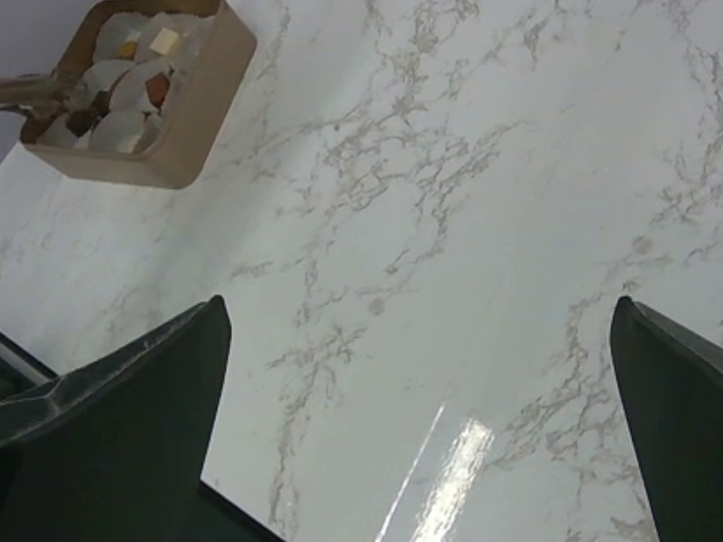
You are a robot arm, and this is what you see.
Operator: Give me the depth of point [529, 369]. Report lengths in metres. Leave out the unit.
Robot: 0.448
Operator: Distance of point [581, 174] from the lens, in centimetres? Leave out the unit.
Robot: 48.5
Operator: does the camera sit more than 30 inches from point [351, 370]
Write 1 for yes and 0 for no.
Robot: 0
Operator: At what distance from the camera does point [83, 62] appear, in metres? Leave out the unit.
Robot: 0.734
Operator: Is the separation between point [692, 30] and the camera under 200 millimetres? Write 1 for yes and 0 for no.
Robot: 0
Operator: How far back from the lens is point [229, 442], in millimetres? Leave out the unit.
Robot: 523
